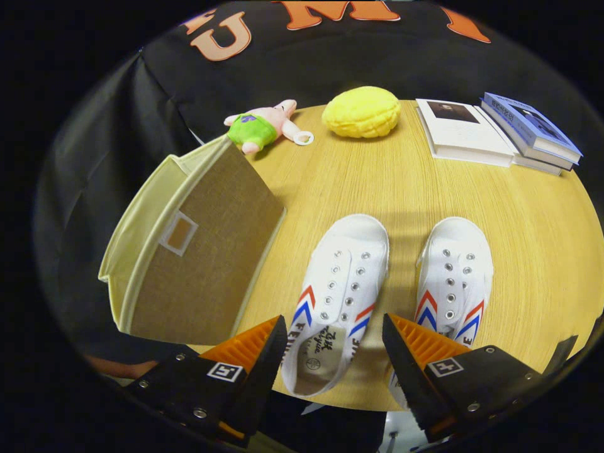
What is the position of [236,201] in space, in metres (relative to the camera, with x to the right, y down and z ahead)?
(-0.076, -0.033, 0.227)

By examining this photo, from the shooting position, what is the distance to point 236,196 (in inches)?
8.95

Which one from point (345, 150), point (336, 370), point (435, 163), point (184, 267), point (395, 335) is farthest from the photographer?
point (345, 150)

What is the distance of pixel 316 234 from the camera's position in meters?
0.286

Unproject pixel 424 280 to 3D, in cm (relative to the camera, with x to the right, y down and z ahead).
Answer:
(11.0, 5.6, 15.7)

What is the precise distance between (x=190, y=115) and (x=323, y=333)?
1.145 metres

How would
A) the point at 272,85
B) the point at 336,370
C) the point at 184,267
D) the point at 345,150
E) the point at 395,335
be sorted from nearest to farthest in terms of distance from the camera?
the point at 395,335, the point at 336,370, the point at 184,267, the point at 345,150, the point at 272,85

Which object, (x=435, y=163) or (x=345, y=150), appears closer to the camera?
(x=435, y=163)

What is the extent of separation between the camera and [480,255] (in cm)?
14.3

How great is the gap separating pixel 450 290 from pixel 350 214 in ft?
0.594

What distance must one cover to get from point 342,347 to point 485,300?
141 millimetres

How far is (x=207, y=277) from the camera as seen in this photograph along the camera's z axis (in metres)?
0.203

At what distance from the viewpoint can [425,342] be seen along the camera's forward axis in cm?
8.2

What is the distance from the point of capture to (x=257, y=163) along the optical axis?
467 millimetres

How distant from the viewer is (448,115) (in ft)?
0.993

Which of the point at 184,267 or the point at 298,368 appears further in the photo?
the point at 184,267

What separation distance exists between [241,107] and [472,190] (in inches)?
35.86

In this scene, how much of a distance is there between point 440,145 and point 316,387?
1.362 feet

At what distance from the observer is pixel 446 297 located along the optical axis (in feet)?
0.441

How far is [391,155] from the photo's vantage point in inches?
12.76

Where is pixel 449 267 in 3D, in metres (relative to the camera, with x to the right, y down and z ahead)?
(0.132, 0.042, 0.149)

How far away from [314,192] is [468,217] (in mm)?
242

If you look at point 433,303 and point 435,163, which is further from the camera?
point 435,163
